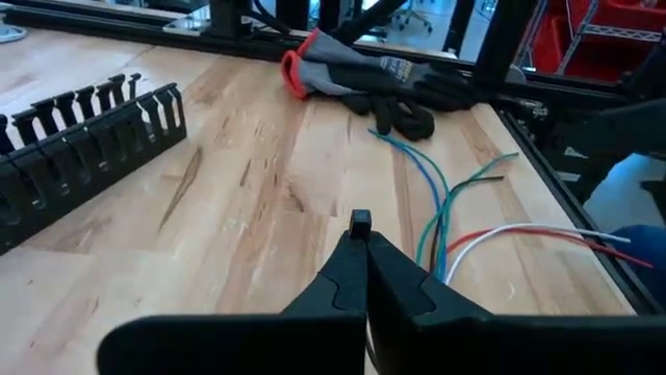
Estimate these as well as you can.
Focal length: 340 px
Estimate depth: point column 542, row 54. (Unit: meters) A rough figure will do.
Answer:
1.81
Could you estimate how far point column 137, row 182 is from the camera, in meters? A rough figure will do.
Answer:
0.24
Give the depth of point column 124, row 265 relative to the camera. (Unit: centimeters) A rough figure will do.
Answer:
18
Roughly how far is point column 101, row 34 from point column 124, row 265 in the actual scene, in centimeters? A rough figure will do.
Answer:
42
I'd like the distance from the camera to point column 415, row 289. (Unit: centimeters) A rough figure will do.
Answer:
7
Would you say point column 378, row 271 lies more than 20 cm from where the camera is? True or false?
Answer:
False.
